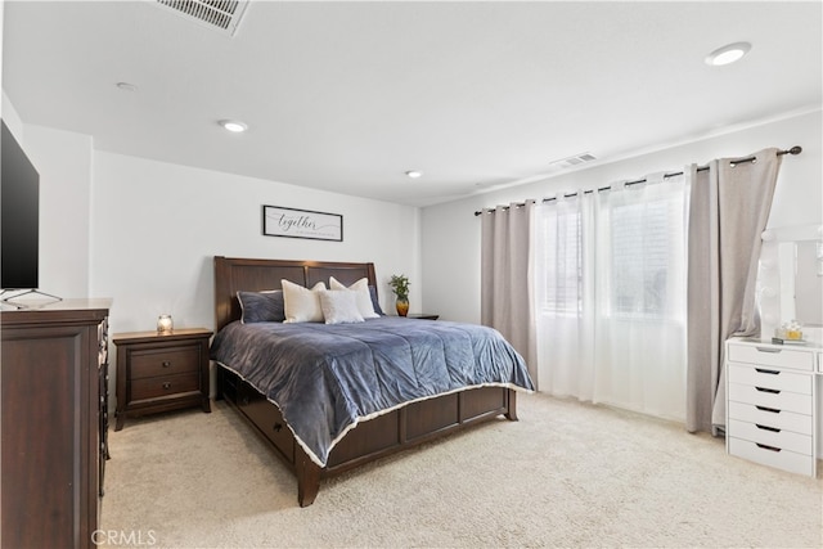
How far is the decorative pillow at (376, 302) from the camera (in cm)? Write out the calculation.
Edge pixels: (371, 285), (381, 316)
Physical size: about 39.3 cm
Size in pixels = sqrt((381 - 371)^2 + (316 - 285)^2) = 33 px
Focal length: about 380 px
Depth = focal length * physical size / size in pixels = 380 * 39.3 / 33 = 452.5 cm
